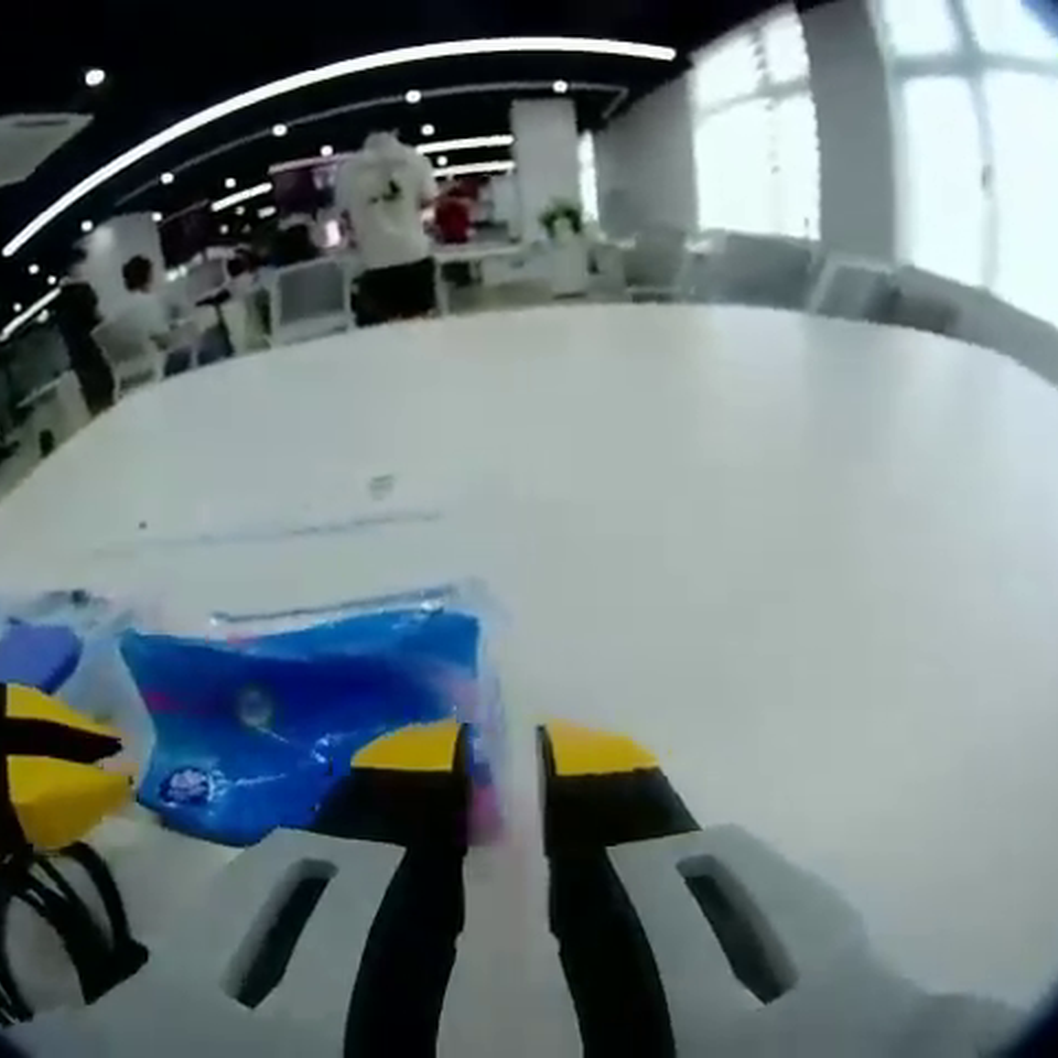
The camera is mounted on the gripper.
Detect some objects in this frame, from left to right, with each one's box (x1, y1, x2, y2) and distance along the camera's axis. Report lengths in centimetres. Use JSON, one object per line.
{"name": "white chair", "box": [93, 313, 163, 399], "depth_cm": 199.0}
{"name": "blue plastic package", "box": [119, 602, 481, 844], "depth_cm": 13.0}
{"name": "white chair", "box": [271, 258, 353, 344], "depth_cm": 192.5}
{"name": "green potted plant", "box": [538, 201, 584, 240], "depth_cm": 259.4}
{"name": "white chair", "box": [624, 227, 688, 302], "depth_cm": 220.8}
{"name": "white chair", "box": [683, 234, 820, 309], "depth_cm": 161.9}
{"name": "white chair", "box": [805, 251, 895, 322], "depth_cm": 70.6}

